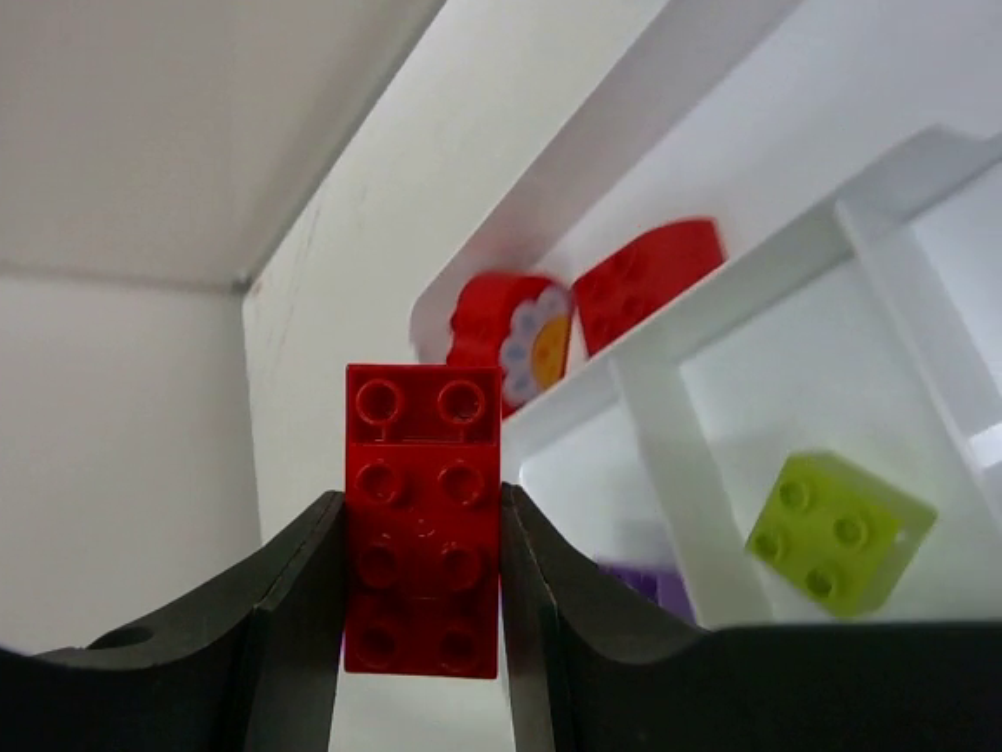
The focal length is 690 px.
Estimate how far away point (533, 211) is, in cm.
26.2
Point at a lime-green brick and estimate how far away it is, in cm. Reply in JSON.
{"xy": [837, 530], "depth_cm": 16.8}
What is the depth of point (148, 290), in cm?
73.2
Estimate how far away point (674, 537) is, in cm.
20.1
